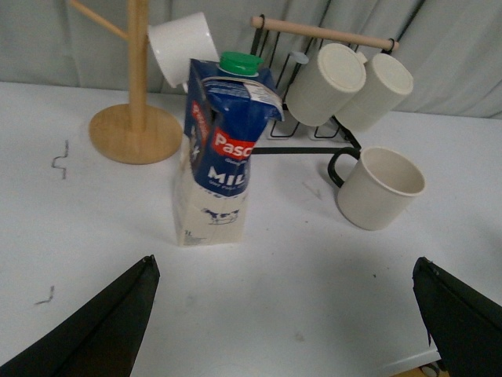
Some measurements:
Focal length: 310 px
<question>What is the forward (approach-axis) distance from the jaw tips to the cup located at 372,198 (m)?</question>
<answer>0.258</answer>
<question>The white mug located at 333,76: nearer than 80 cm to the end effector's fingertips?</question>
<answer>yes</answer>
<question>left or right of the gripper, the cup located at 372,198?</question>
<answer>right</answer>
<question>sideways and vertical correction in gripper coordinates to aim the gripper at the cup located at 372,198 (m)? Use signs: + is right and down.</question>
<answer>0.144, 0.132</answer>
